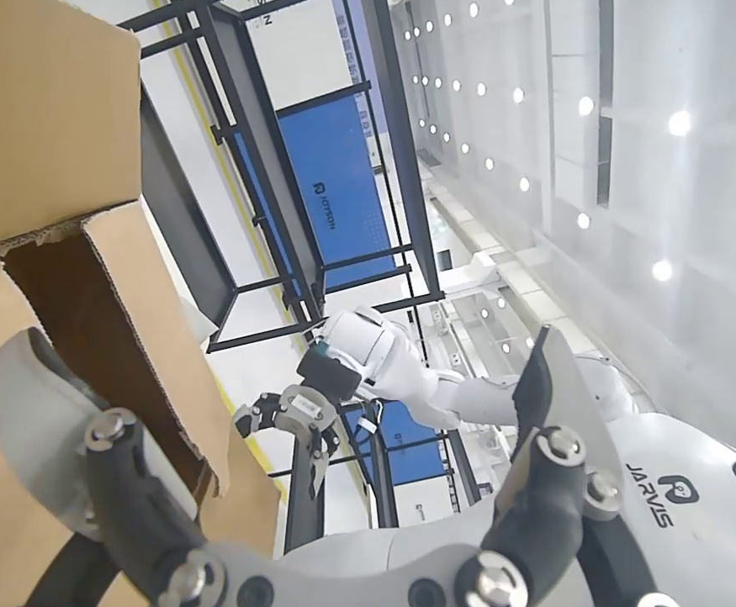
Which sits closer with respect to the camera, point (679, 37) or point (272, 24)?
point (272, 24)

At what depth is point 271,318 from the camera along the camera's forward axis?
302.0 cm

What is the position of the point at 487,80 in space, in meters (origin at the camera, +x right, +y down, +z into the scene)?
(1.944, -3.631, 6.641)

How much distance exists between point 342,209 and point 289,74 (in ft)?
3.074

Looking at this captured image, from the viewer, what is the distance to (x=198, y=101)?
98.93 inches

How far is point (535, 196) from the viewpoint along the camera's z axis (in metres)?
6.682

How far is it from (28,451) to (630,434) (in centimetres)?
54.6

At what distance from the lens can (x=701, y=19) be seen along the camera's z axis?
3.935 meters

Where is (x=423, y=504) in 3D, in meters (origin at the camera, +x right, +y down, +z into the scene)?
(0.512, 1.844, 3.671)

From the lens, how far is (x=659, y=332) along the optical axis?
17.161 feet

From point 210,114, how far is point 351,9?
111.7 centimetres

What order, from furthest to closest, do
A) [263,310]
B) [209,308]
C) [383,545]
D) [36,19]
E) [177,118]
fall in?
[263,310] → [177,118] → [209,308] → [383,545] → [36,19]

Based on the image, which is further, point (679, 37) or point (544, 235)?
point (544, 235)

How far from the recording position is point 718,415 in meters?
4.449

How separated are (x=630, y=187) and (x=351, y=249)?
4.139 metres

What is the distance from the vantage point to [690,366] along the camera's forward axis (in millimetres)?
4871

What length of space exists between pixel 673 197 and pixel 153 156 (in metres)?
5.532

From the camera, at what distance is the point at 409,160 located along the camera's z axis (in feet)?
3.128

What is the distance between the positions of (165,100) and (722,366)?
5.965m

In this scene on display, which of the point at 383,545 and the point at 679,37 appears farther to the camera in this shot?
the point at 679,37

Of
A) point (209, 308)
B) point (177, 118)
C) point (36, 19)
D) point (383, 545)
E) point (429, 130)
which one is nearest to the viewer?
point (36, 19)

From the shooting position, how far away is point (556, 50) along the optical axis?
5.419 meters

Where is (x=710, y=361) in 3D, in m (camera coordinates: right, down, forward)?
(3.988, 0.677, 4.712)
